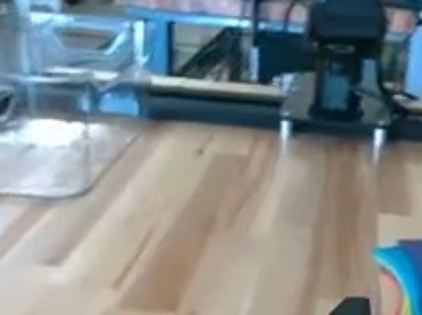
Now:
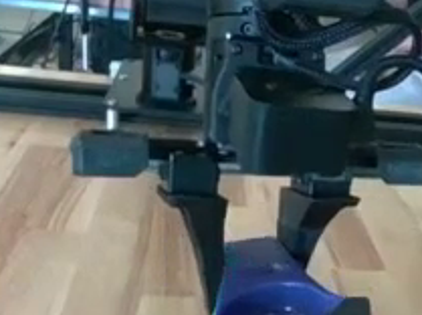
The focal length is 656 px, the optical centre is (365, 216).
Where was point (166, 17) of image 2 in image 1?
[339, 31]
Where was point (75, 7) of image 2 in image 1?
[248, 21]
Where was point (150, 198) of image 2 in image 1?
[323, 205]
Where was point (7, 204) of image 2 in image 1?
[198, 208]
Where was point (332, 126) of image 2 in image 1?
moved
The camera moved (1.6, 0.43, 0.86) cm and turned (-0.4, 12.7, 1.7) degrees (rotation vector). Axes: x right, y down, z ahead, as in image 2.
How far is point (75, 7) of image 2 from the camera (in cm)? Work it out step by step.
Match in image 1: (248, 21)
Lens distortion: small
Corrected for the turn = (248, 21) rotated by (0.4, -12.7, -1.7) degrees = (82, 8)
Shift in x = 82 - 75 = 7 px, too small to triangulate
Depth by eye: about 162.5 cm
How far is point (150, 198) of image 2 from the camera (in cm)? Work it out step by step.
Match in image 1: (323, 205)
Lens distortion: small
Corrected for the turn = (323, 205) rotated by (0.4, -12.7, -1.7) degrees = (172, 203)
Shift in x = 172 - 150 = 22 px
Pixels from centre = 172 - 365 = -193 px
Depth = (focal length * move right - pixels from centre * move ahead) / shift = (656 * 1.6 - (-193) * 0.86) / 22 = (1049.6 - (-165.98)) / 22 = 1215.58 / 22 = 55.3 cm
